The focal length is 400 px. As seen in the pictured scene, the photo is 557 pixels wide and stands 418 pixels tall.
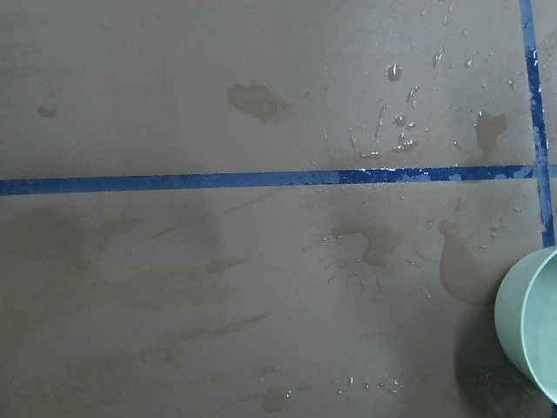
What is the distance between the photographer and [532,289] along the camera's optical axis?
0.30 meters

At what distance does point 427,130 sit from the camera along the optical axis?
303 mm

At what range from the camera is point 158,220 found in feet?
0.90

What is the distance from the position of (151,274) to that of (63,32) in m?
0.17

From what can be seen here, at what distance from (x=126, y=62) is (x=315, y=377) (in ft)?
0.83

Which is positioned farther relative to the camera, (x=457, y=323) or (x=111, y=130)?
(x=457, y=323)

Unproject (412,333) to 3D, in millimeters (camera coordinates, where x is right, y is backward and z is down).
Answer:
(97, -292, 88)

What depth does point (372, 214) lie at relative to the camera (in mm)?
294

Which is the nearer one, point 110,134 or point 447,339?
point 110,134

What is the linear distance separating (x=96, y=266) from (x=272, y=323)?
0.408ft

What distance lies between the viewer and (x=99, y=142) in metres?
0.27

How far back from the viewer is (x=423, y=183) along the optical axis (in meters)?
0.30

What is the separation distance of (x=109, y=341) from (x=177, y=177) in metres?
0.12

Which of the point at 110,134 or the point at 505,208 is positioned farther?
the point at 505,208

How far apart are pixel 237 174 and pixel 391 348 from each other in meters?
0.17

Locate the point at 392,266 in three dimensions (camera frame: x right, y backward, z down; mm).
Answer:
(82, -293, 40)

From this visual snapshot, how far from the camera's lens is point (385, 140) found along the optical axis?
298mm

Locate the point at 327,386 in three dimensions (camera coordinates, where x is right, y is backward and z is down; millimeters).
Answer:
(34, -282, 122)

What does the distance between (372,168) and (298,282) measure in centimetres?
9.9

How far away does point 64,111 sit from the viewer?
0.27m

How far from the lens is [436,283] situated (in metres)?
0.30
